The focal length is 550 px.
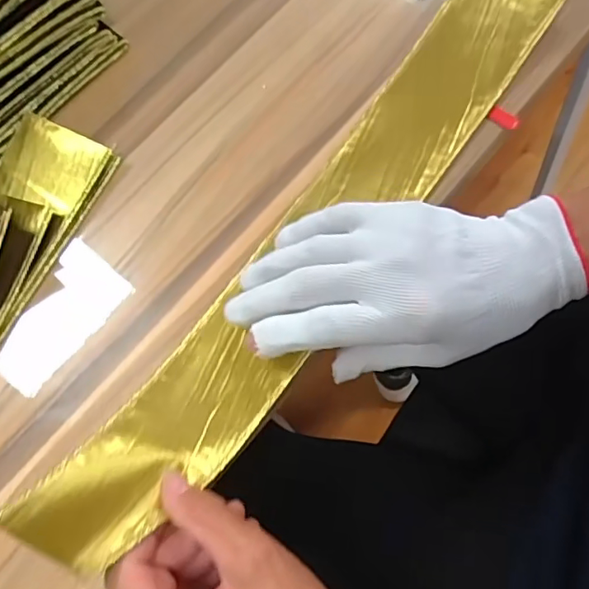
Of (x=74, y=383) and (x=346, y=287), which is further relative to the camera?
(x=74, y=383)

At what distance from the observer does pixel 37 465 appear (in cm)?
29.5

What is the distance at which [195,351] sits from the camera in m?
0.298

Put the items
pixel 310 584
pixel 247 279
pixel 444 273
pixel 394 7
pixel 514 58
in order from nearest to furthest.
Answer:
pixel 310 584, pixel 444 273, pixel 247 279, pixel 514 58, pixel 394 7

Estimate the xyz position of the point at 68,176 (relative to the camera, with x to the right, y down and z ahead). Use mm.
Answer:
(-132, -69, 345)

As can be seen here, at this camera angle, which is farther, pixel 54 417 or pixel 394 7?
pixel 394 7

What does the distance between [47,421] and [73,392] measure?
20 mm

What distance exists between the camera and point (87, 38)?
380 mm

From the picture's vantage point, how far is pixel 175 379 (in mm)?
293

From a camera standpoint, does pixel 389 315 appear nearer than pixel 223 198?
Yes

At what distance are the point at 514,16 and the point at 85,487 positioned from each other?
349 mm

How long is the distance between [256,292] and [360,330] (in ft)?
0.194

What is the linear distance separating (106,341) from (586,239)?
0.262 meters

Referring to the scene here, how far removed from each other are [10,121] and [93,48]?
0.234 ft

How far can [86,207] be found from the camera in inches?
13.52

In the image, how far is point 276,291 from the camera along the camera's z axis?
0.272 meters

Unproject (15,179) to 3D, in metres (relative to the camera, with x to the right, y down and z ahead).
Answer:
(-0.164, -0.067, 0.350)

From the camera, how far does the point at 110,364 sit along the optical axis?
12.31 inches

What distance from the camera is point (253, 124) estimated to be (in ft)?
1.162

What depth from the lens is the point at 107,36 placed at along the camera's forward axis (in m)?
0.383

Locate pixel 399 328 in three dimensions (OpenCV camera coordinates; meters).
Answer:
(0.049, 0.016, 0.249)

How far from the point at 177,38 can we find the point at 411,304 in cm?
29.0

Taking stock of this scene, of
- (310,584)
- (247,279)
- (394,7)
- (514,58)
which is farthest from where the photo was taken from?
(394,7)
